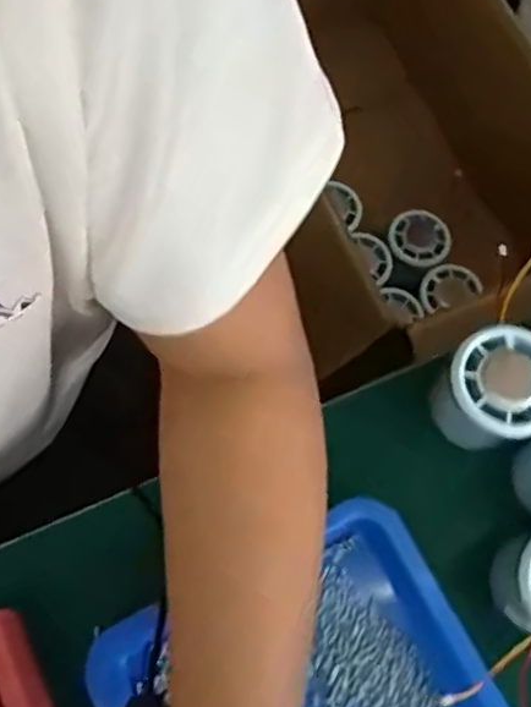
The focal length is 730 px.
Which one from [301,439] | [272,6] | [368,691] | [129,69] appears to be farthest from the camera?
[368,691]

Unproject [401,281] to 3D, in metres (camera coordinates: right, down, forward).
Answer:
(0.122, -0.064, 0.663)

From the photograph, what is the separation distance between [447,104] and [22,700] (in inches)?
24.30

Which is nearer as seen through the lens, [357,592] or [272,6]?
[272,6]

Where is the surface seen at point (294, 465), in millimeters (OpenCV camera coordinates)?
(12, 47, 309)

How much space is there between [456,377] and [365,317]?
18.3 cm

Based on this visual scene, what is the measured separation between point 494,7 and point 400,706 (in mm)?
551

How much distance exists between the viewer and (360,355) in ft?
1.843

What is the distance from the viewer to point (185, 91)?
0.189m

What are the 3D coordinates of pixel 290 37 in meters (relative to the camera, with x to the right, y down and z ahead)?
(0.007, -0.092, 0.215)

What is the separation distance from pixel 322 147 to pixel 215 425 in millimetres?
124

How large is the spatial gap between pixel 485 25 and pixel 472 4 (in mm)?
22

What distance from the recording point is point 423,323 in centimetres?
54.0

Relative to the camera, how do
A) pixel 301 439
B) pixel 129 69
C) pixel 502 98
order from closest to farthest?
pixel 129 69 → pixel 301 439 → pixel 502 98

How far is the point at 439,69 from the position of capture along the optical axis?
0.705 m

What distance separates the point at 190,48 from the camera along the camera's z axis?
0.597 feet

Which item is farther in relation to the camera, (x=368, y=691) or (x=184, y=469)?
(x=368, y=691)

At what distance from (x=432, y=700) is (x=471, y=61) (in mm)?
536

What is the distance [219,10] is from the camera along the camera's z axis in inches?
7.19

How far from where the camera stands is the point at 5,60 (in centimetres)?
14.5

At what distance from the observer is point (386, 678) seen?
1.234ft

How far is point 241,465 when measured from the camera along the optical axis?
0.311m

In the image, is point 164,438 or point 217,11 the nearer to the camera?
point 217,11
